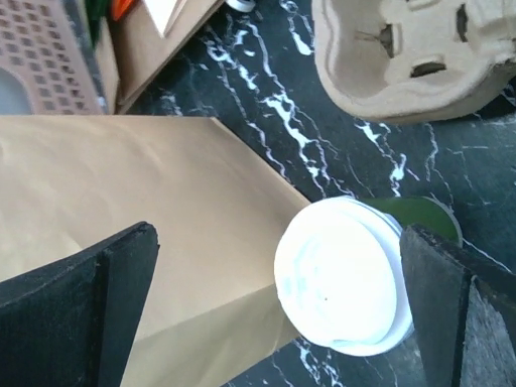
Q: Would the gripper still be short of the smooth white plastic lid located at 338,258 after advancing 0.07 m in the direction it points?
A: no
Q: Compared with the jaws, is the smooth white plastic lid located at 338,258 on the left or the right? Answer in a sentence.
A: Compared with the jaws, the smooth white plastic lid located at 338,258 is off to the right.
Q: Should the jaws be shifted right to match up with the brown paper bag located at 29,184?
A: no
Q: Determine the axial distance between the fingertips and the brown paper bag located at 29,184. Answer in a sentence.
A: To be level with the brown paper bag located at 29,184, the gripper must still advance 0.074 m.
